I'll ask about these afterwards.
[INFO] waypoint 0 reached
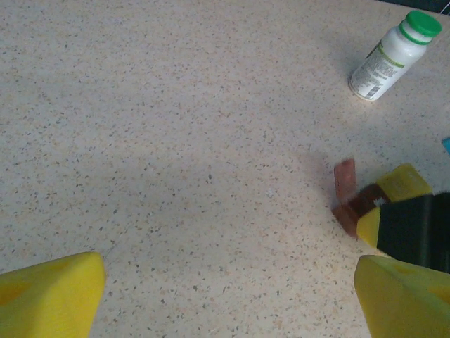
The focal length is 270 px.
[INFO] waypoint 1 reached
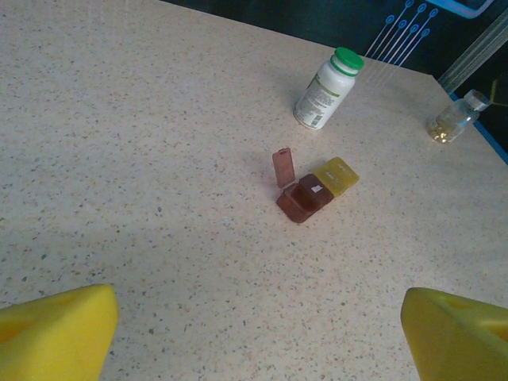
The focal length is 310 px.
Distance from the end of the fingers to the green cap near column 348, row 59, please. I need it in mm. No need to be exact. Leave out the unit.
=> 360
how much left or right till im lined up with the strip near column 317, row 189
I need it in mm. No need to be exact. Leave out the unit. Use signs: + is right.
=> 64
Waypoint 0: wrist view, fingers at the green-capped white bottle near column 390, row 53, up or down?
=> up
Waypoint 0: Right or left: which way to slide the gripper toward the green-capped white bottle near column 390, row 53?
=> right
